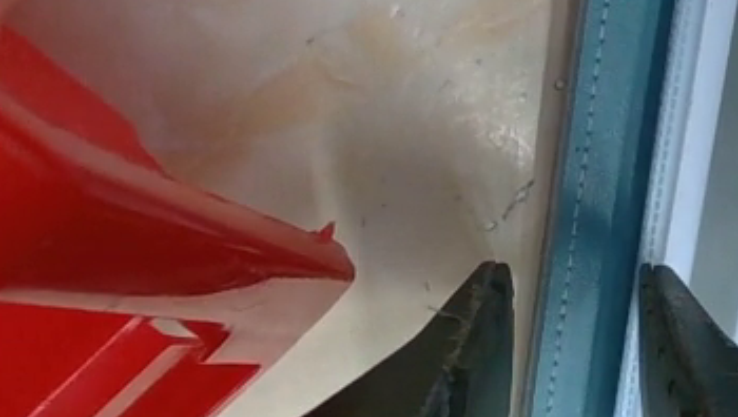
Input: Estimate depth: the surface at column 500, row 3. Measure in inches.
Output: about 5.5 in
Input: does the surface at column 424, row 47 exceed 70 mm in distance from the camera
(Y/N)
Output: Y
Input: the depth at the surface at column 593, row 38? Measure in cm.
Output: about 13.8 cm
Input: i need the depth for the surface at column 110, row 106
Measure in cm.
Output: about 13.2 cm
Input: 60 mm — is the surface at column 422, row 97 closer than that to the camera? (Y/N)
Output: N
